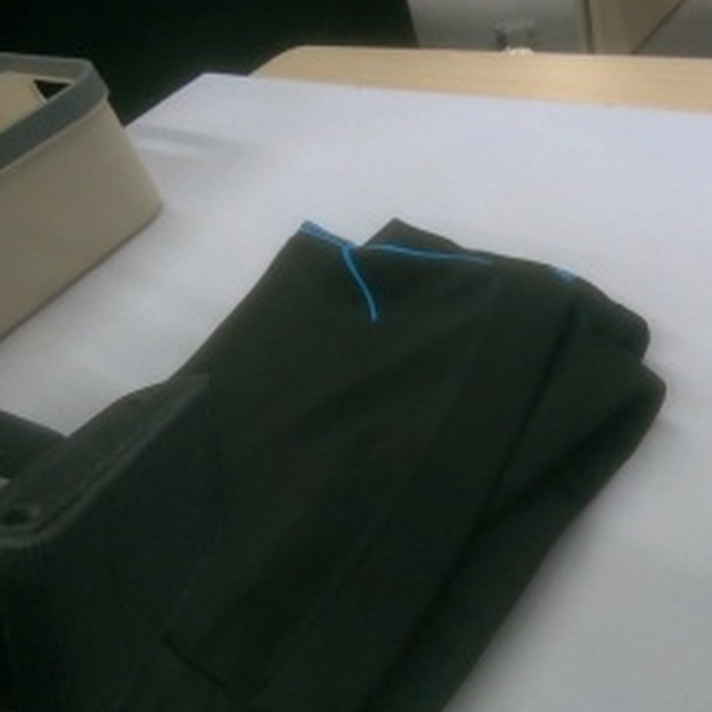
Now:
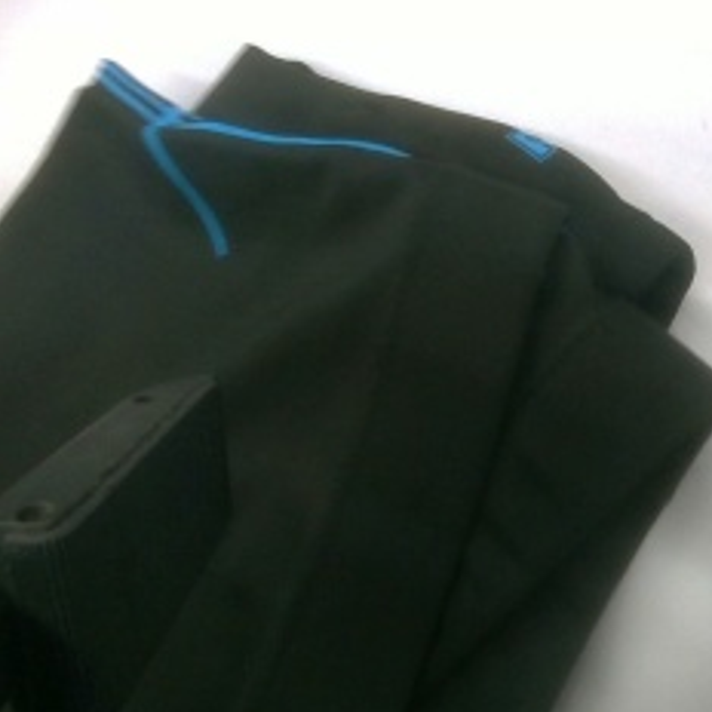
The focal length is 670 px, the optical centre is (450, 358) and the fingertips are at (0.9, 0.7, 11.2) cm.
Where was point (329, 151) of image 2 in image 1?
[451, 257]
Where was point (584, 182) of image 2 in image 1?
[589, 290]
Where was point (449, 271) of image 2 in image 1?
[513, 314]
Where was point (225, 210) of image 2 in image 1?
[381, 295]
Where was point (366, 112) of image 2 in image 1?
[467, 247]
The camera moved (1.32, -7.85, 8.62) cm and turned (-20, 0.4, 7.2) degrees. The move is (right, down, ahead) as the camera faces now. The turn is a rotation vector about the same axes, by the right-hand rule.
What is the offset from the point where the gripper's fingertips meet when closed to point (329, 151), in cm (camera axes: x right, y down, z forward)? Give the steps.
In image 1: (451, 257)
Lens distortion: small
Without the rotation = (451, 257) rotated by (20, -0.4, -7.2) degrees = (416, -5)
Parallax in y = -5 - 151 = -156 px
Pixels from centre = -5 - 358 = -363 px
Depth = (focal length · move down - pixels from centre · move ahead) / parallax = (670 · (-7.85) - (-363) · 8.62) / (-156) = (-5259.5 - (-3129.06)) / (-156) = -2130.44 / (-156) = 13.7 cm
Right of the camera = (x - centre x) · depth / focal length = (329 - 450) · 13.7 / 670 = -2.5 cm
Down from the camera = (y - centre y) · depth / focal length = (151 - 358) · 13.7 / 670 = -4.2 cm
Offset = (right, down, depth) - fingertips = (-2.5, -4.2, 13.7) - (0.9, 0.7, 11.2) = (-3.4, -4.9, 2.5) cm
Between the fingers? no
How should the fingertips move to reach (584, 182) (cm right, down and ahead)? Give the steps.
In image 1: (589, 290)
Lens distortion: small
Without the rotation = (589, 290) rotated by (20, -0.4, -7.2) degrees = (573, 16)
Parallax in y = 16 - 182 = -166 px
Pixels from centre = 16 - 358 = -342 px
Depth = (focal length · move down - pixels from centre · move ahead) / parallax = (670 · (-7.85) - (-342) · 8.62) / (-166) = (-5259.5 - (-2948.04)) / (-166) = -2311.46 / (-166) = 13.9 cm
Right of the camera = (x - centre x) · depth / focal length = (584 - 450) · 13.9 / 670 = 2.8 cm
Down from the camera = (y - centre y) · depth / focal length = (182 - 358) · 13.9 / 670 = -3.7 cm
Offset = (right, down, depth) - fingertips = (2.8, -3.7, 13.9) - (0.9, 0.7, 11.2) = (1.9, -4.4, 2.7) cm
Between the fingers? no
